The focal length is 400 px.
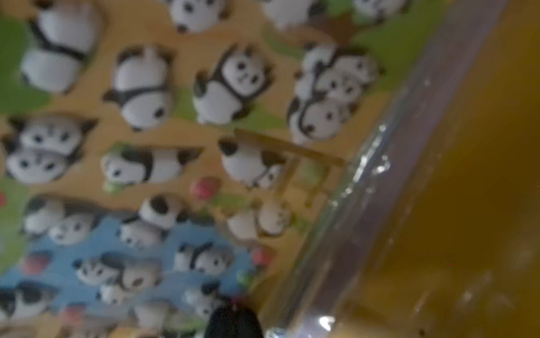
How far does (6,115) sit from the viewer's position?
0.062 metres

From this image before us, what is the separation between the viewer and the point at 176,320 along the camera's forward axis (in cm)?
9.6

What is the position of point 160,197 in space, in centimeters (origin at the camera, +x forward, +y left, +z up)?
(7.8, 2.2, -0.5)

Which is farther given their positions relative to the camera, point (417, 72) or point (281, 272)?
point (281, 272)

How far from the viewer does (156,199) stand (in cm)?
7.8

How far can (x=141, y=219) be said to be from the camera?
8.0 cm

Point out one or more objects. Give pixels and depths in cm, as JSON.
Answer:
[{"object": "stickers", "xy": [118, 96], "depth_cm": 6.4}]

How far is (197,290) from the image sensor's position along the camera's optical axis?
92mm

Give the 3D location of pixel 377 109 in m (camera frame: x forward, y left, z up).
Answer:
(0.074, -0.019, 0.010)

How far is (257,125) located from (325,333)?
0.056 meters

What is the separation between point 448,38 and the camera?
68mm

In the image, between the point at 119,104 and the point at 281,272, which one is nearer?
the point at 119,104

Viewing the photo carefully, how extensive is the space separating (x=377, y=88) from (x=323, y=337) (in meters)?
0.061

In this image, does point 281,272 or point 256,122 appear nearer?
point 256,122

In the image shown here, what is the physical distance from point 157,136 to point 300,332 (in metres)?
0.059

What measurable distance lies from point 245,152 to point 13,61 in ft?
0.133

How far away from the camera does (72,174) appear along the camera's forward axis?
0.071 metres

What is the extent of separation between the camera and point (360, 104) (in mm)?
72
